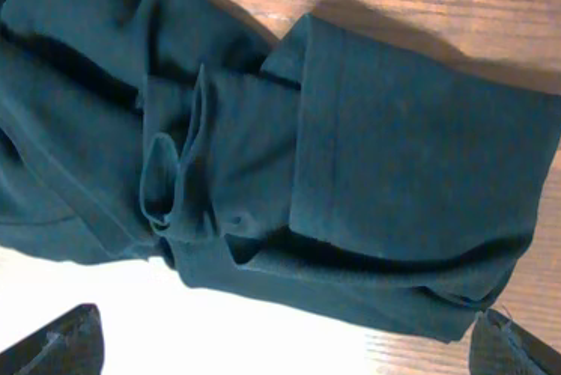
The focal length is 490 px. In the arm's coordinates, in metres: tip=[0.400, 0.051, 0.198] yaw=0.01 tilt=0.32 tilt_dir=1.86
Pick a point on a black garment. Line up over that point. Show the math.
Black garment: at (316, 166)
Where the gripper would land: (315, 196)
Gap right in the image ≈ 0.000 m
Gap up in the image ≈ 0.015 m
Image right, in the arm's axes = (cos(yaw), sin(yaw)) = (cos(0.01), sin(0.01)) = (1.000, 0.010)
Image up, in the arm's axes = (-sin(yaw), cos(yaw)) = (-0.010, 1.000)
Move = gap right × image right + gap up × image up = 0.000 × (1.000, 0.010) + 0.015 × (-0.010, 1.000) = (0.000, 0.015) m
New position = tip + move = (0.400, 0.051) + (0.000, 0.015) = (0.400, 0.066) m
Length of the move = √(0.000² + 0.015²) = 0.015 m
Lined up before the move (within 0.02 m)? 0.015 < 0.02, so yes
